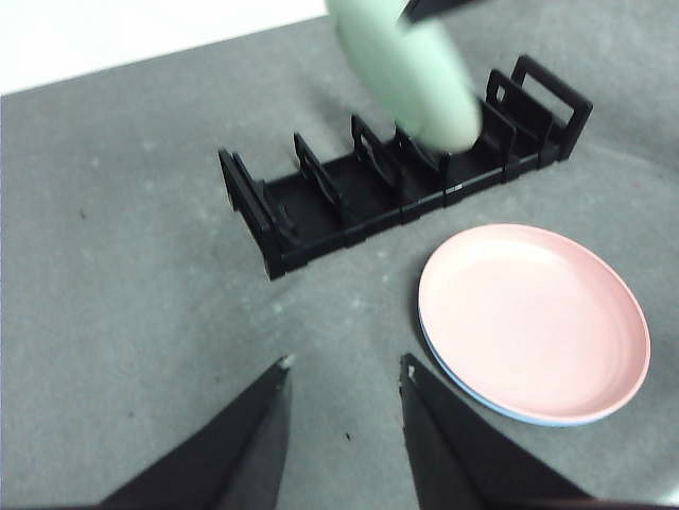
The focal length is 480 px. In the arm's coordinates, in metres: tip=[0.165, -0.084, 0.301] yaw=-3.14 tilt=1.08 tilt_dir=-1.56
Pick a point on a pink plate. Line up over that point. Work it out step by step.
Pink plate: pixel (530, 319)
Spot straight below the gripper: below the image
Error right in the image ≈ 0.169 m
Error up in the image ≈ 0.201 m
Image right, in the arm's axes = (cos(yaw), sin(yaw)) = (cos(-3.14), sin(-3.14)) = (-1.000, -0.002)
Image up, in the arm's axes = (-sin(yaw), cos(yaw)) = (0.002, -1.000)
Move = error right × image right + error up × image up = 0.169 × (-1.000, -0.002) + 0.201 × (0.002, -1.000) = (-0.169, -0.201) m
New position = tip + move = (0.165, -0.084) + (-0.169, -0.201) = (-0.004, -0.285) m
Length of the move = √((-0.169)² + (-0.201)²) = 0.263 m
Lined up before the move (within 0.02 m)? 0.263 ≥ 0.02, so no
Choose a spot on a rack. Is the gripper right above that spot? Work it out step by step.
Rack: pixel (393, 180)
Spot straight below the gripper: below the image
Error right in the image ≈ 0.046 m
Error up in the image ≈ 0.345 m
Image right, in the arm's axes = (cos(yaw), sin(yaw)) = (cos(-3.14), sin(-3.14)) = (-1.000, -0.002)
Image up, in the arm's axes = (-sin(yaw), cos(yaw)) = (0.002, -1.000)
Move = error right × image right + error up × image up = 0.046 × (-1.000, -0.002) + 0.345 × (0.002, -1.000) = (-0.045, -0.345) m
New position = tip + move = (0.165, -0.084) + (-0.045, -0.345) = (0.120, -0.429) m
Length of the move = √((-0.045)² + (-0.345)²) = 0.348 m
Lined up (within 0.02 m)? 0.348 ≥ 0.02, so no
